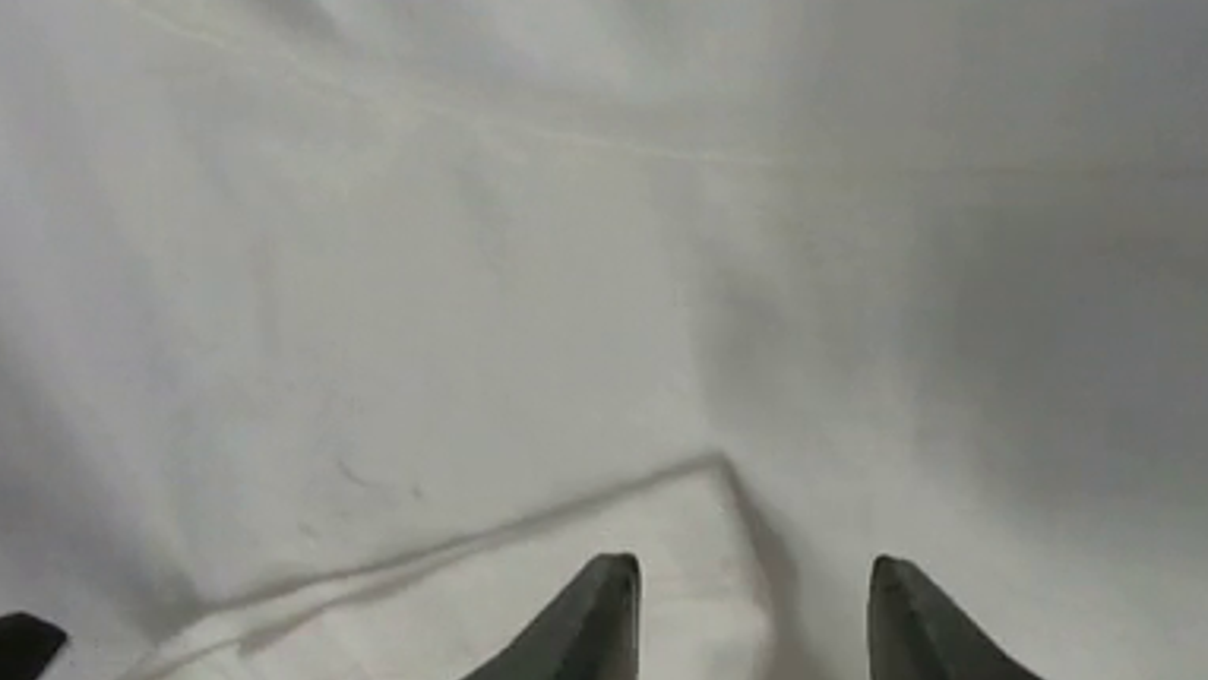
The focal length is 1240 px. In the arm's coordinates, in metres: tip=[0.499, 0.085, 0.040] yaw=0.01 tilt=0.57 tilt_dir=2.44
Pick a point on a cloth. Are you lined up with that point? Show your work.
Cloth: pixel (1121, 121)
Spot straight below the gripper: (839, 474)
Error right in the picture ≈ 0.033 m
Error up in the picture ≈ 0.054 m
Picture right, in the arm's axes = (cos(yaw), sin(yaw)) = (cos(0.01), sin(0.01)) = (1.000, 0.010)
Picture up, in the arm's axes = (-sin(yaw), cos(yaw)) = (-0.010, 1.000)
Move = error right × picture right + error up × picture up = 0.033 × (1.000, 0.010) + 0.054 × (-0.010, 1.000) = (0.032, 0.054) m
New position = tip + move = (0.499, 0.085) + (0.032, 0.054) = (0.531, 0.139) m
Length of the move = √(0.032² + 0.054²) = 0.063 m
Lined up (within 0.02 m)? 0.063 ≥ 0.02, so no
